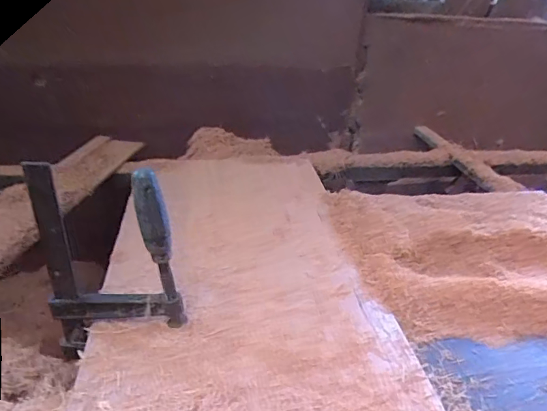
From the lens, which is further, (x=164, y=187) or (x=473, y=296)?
(x=164, y=187)

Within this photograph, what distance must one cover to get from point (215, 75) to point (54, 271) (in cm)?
98.8

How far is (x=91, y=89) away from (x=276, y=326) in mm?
1181

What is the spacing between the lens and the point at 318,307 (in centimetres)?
63.6

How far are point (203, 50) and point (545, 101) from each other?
1.300 meters

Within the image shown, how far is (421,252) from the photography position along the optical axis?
0.775 meters

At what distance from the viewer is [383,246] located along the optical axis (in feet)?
2.502

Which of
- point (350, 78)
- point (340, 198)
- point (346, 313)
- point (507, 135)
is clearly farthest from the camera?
point (507, 135)

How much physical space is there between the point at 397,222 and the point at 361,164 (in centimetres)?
53.9

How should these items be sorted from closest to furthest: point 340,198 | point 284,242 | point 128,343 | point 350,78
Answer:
point 128,343 < point 284,242 < point 340,198 < point 350,78

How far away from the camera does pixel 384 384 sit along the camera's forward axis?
0.518 meters

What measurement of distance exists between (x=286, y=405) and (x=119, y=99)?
1308mm

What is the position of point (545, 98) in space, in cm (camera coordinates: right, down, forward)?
(102.3, -40.1, 172.7)

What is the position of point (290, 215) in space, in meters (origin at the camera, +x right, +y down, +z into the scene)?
(0.033, 0.019, 0.882)

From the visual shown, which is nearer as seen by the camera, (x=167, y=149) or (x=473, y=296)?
(x=473, y=296)

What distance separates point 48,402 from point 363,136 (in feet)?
4.487

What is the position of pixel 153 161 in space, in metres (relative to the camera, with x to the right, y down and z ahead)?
(-0.286, -0.105, 1.101)

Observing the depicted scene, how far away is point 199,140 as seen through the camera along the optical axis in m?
1.195

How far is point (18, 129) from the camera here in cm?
160.3

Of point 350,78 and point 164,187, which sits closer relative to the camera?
point 164,187

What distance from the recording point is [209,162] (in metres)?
1.136

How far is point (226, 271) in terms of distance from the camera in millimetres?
707

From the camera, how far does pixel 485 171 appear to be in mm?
1197
